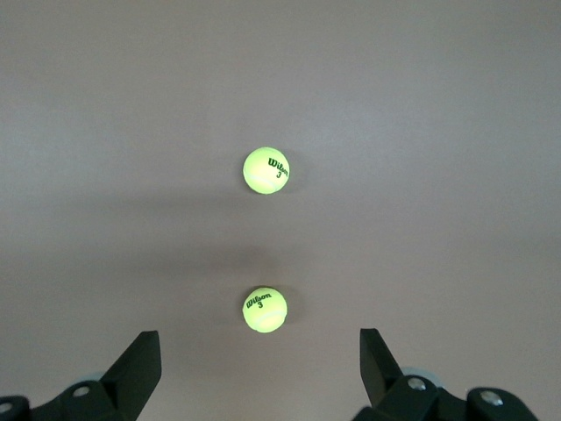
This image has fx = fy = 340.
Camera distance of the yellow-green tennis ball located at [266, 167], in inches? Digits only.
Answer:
18.6
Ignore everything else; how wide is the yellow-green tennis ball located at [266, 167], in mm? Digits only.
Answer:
65
